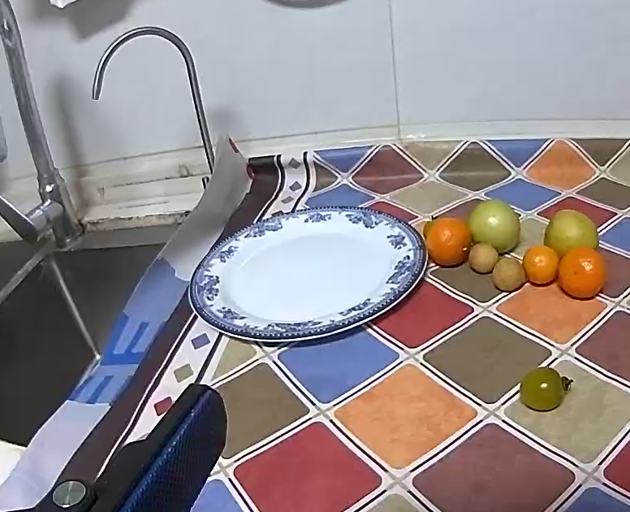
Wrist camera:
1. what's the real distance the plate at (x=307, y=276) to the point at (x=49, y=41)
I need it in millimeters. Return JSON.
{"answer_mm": 568}
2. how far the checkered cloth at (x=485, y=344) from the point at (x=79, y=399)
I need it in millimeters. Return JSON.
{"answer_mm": 341}
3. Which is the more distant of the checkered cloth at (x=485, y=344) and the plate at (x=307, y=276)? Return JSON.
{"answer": "plate"}
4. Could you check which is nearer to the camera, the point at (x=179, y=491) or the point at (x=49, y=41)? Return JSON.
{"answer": "point at (x=179, y=491)"}
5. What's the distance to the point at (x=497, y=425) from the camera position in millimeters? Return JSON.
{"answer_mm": 282}
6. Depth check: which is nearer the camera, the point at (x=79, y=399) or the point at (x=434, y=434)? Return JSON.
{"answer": "point at (x=434, y=434)"}
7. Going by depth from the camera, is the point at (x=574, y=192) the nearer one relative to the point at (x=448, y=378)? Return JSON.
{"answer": false}
